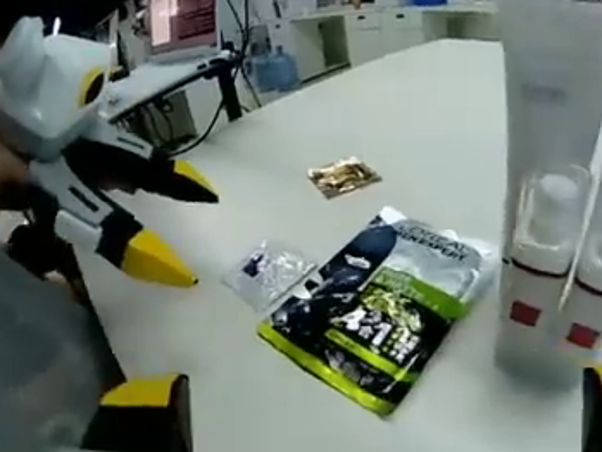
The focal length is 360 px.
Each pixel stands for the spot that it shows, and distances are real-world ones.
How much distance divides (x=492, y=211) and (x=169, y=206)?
1.235 ft

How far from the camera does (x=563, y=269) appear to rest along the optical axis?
11.9 cm

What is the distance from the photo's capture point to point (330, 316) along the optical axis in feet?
0.792

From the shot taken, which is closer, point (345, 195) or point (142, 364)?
point (142, 364)

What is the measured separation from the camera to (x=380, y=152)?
42.5cm

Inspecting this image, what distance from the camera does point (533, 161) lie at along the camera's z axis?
5.96 inches

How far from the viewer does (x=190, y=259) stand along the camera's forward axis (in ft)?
1.130

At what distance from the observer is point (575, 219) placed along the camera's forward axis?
11.3 centimetres

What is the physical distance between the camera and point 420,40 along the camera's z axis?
2.281 metres

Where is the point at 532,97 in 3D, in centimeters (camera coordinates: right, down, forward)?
(10.5, -6.1, 13.6)

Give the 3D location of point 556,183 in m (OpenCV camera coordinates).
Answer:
(0.096, -0.016, 0.113)

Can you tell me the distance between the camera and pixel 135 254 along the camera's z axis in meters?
0.204

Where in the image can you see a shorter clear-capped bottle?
(540, 268)

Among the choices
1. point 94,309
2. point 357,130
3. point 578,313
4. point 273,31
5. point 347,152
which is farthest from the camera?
point 273,31

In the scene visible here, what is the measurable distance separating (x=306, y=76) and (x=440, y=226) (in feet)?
12.151

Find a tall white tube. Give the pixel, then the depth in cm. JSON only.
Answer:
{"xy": [552, 87], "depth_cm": 12.6}

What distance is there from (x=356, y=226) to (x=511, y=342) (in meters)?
0.183

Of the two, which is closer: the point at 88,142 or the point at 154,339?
the point at 88,142

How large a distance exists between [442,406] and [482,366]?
3.5 centimetres
